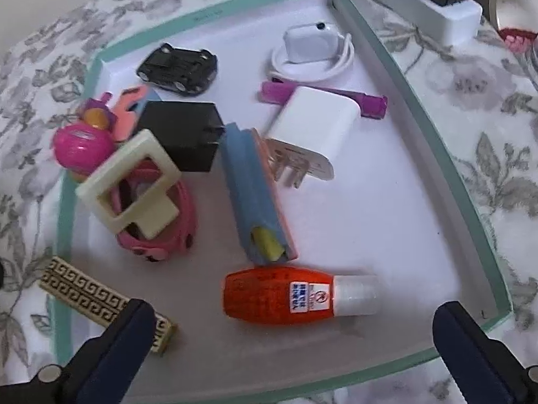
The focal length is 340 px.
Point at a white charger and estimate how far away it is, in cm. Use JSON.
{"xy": [307, 135], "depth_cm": 17.4}
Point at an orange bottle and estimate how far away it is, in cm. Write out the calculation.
Pixel: (271, 293)
Edges: (223, 295), (377, 295)
Apparent size = 377 − 223 = 154 px
Real size ≈ 7.1 cm
Depth = focal length × real size / apparent size = 340 × 7.1 / 154 = 15.7 cm
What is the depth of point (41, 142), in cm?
26.3
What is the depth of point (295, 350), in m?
0.153
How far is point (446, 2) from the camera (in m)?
0.207
